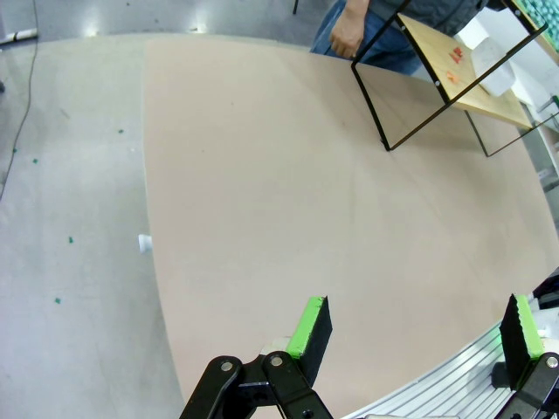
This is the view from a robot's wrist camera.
**What's the distance from my viewpoint to point column 458, row 58?**
It's about 51.8 centimetres away.

**How big is the depth gap between point column 273, row 31 and point column 97, row 182?**
Something like 66.7 centimetres.

**Guess how far the shelf @ column 454, row 74 is from the lens.**
About 47.7 centimetres from the camera.

